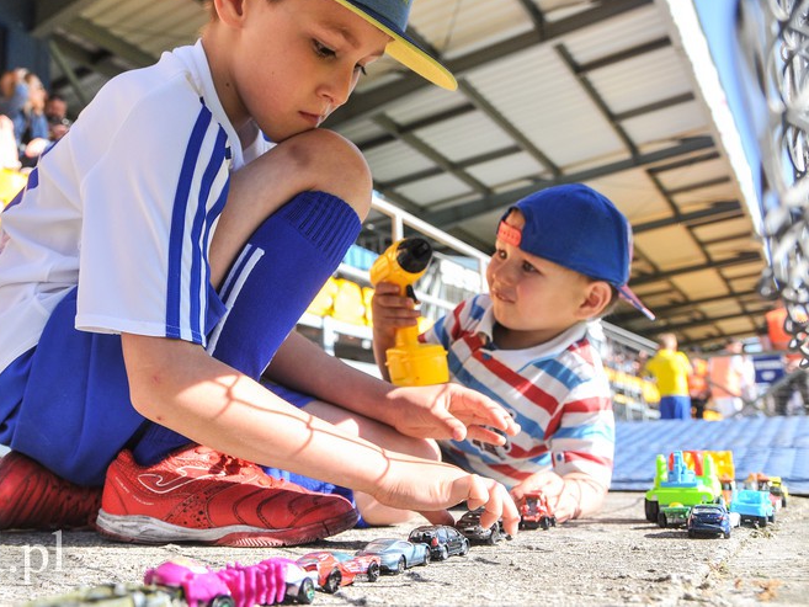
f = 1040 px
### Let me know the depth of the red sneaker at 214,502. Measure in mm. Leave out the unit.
877

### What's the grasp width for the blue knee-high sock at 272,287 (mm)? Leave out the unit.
73

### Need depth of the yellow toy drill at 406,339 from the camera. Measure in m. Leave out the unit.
1.220

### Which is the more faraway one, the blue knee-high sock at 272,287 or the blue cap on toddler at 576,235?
blue cap on toddler

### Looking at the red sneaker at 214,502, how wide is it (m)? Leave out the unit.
0.075

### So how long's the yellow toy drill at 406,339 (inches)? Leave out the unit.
6.5

